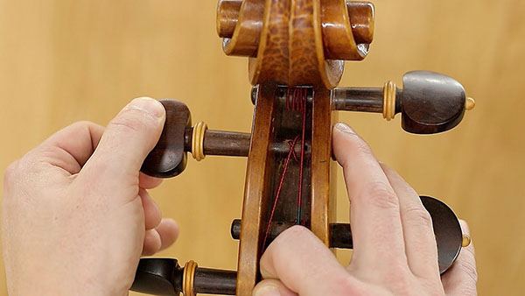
1. How much does the tuning peg at (x=438, y=223) measure along its longest side?
A: 13 centimeters
B: 7 centimeters
C: 25 centimeters
A
2. Report the longest visible dimension of the gold ring on peg at (x=199, y=141).
A: 5 centimeters
B: 21 centimeters
C: 2 centimeters
D: 10 centimeters
C
3. How far into the scene is the tuning peg at (x=438, y=223), counting from the camera?
A: 28 centimeters
B: 56 centimeters
B
